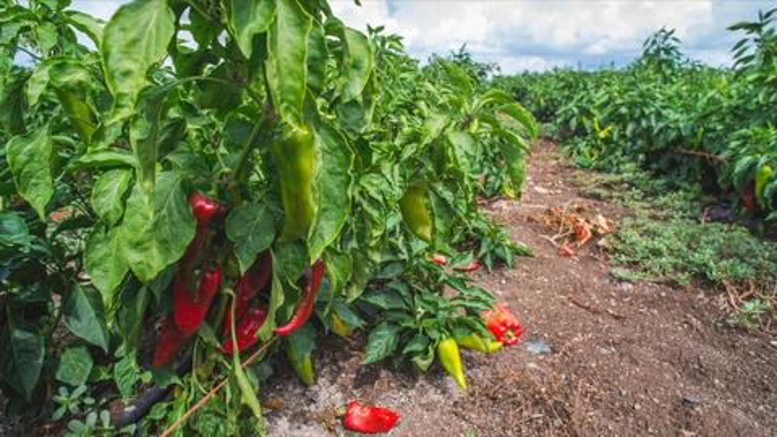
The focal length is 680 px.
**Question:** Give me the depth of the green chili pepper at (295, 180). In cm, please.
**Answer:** That's 74.6 cm.

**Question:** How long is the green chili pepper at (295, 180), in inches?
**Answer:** It comes to about 4.7 in.

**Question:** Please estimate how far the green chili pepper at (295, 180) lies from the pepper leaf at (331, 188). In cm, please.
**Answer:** 4.1 cm

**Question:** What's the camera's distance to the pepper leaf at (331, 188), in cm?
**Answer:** Somewhere near 74.1 cm.

